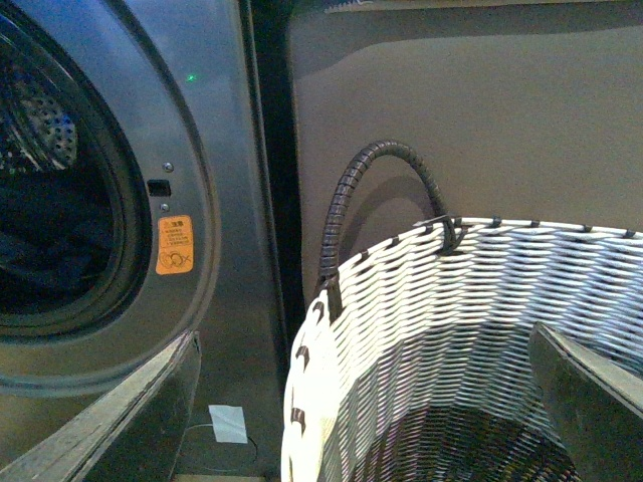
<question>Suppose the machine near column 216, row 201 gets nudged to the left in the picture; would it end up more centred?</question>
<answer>no</answer>
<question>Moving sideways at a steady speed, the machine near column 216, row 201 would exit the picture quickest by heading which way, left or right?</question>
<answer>left</answer>
